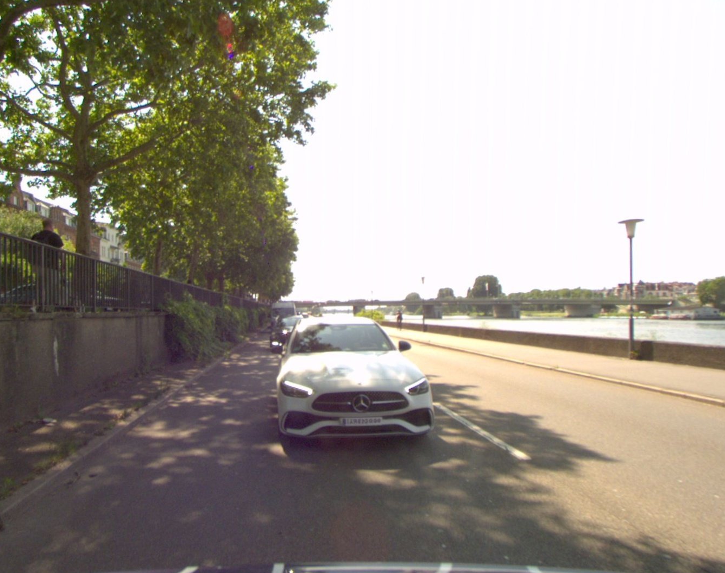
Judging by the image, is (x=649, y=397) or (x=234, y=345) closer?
(x=649, y=397)

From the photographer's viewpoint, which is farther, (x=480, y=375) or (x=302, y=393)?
(x=480, y=375)

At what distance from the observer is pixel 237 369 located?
1416 cm

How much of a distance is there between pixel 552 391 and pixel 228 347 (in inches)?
538

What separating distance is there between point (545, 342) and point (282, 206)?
28.9 meters

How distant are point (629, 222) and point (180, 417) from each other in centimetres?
1331

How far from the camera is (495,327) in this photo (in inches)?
1145

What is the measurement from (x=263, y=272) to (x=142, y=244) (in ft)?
34.0

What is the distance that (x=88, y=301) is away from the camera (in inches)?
324

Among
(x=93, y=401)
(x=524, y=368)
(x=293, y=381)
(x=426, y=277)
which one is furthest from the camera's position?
(x=426, y=277)

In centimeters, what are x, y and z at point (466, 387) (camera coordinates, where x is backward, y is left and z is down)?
(-1093, -209, 217)

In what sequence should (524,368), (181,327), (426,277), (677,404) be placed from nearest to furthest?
(677,404) → (181,327) → (524,368) → (426,277)

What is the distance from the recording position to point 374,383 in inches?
233

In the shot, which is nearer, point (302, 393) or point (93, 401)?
point (302, 393)

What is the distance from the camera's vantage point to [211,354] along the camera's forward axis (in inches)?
611

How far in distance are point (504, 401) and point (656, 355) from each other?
742cm

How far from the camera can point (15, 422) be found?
5.40 m

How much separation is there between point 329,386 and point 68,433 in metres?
3.54

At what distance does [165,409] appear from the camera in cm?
804

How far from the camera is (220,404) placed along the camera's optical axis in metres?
8.54

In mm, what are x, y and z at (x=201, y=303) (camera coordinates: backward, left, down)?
(-19877, 6845, 682)

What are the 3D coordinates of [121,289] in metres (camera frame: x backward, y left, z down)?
(-10.00, 5.27, 0.04)

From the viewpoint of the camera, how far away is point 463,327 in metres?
28.9
